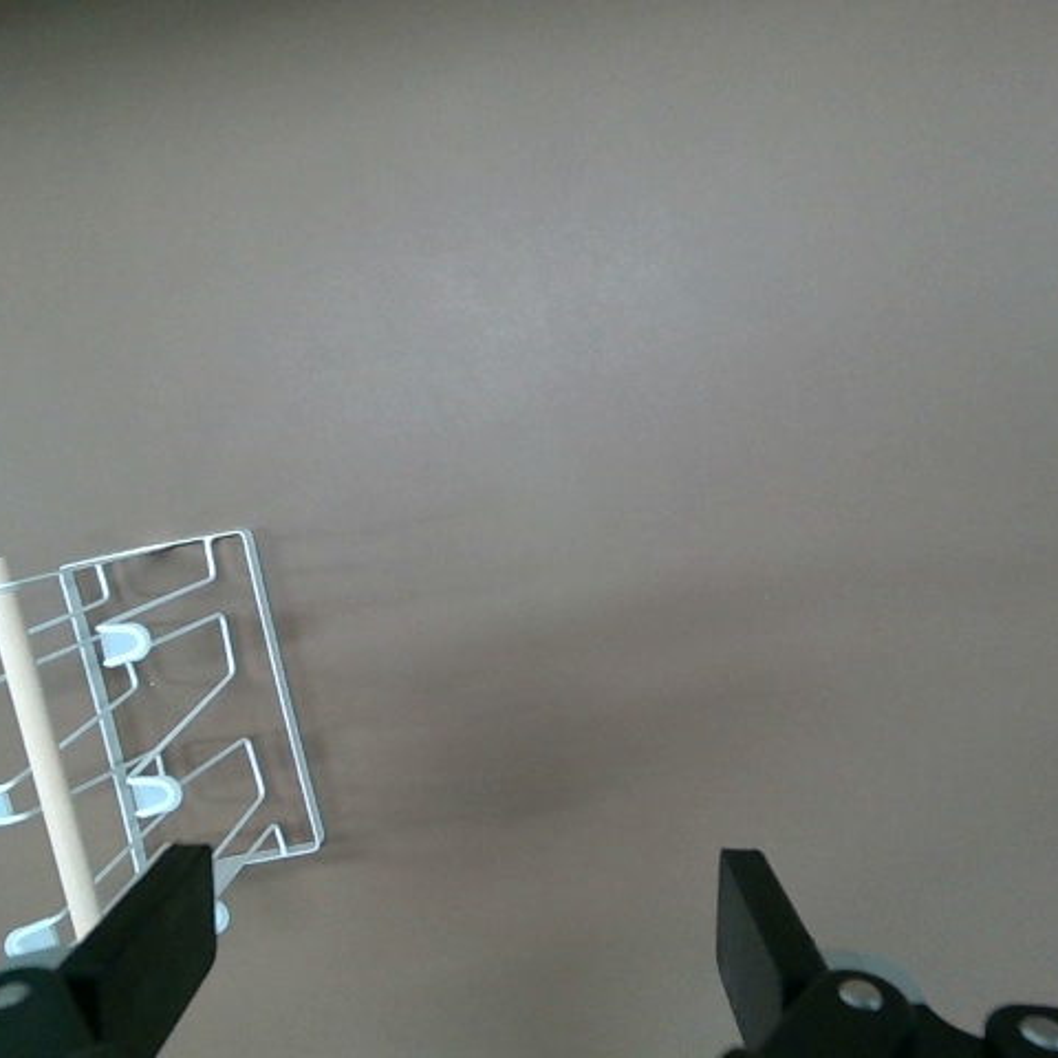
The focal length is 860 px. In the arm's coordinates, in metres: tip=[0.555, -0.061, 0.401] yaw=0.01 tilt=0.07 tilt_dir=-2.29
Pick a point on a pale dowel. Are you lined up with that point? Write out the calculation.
Pale dowel: at (20, 671)
Spot straight below the gripper: (539, 547)
Gap right in the image ≈ -0.246 m
Gap up in the image ≈ -0.033 m
Image right, in the arm's axes = (cos(yaw), sin(yaw)) = (cos(0.01), sin(0.01)) = (1.000, 0.010)
Image up, in the arm's axes = (-sin(yaw), cos(yaw)) = (-0.010, 1.000)
Move = gap right * image right + gap up * image up = -0.246 * (1.000, 0.010) + (-0.033) * (-0.010, 1.000) = (-0.246, -0.035) m
New position = tip + move = (0.555, -0.061) + (-0.246, -0.035) = (0.309, -0.096) m
Length of the move = sqrt((-0.246)^2 + (-0.035)^2) = 0.248 m
Lined up (within 0.02 m)? 0.248 >= 0.02, so no
